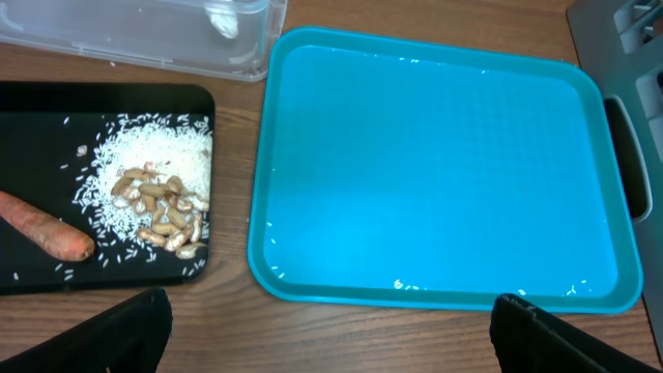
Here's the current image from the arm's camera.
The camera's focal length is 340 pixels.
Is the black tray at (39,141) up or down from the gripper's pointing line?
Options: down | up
down
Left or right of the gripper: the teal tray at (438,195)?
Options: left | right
right
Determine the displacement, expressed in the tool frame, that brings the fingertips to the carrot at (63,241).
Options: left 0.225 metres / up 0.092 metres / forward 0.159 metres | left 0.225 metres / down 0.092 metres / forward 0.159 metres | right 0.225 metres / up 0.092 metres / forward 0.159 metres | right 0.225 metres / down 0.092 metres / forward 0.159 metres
left 0.225 metres / down 0.092 metres / forward 0.159 metres
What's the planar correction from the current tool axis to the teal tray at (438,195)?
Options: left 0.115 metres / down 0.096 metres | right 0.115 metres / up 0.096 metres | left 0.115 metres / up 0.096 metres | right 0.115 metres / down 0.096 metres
right 0.115 metres / down 0.096 metres
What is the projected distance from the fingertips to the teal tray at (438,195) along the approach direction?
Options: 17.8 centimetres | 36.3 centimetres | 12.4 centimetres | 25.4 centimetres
25.4 centimetres
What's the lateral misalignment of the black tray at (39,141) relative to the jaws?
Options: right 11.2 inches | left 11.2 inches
left 11.2 inches
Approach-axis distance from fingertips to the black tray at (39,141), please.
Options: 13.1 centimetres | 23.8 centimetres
23.8 centimetres
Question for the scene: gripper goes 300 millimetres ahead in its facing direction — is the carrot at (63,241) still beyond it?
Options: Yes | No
No
